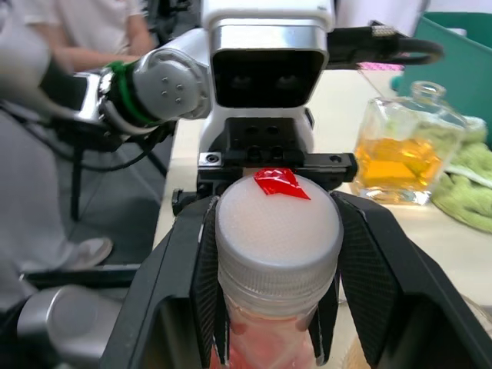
Of the two, the white cap near [278, 223] and the person near [101, 31], the farther is the person.
The span of the white cap near [278, 223] from edge to edge is 0.033 metres.
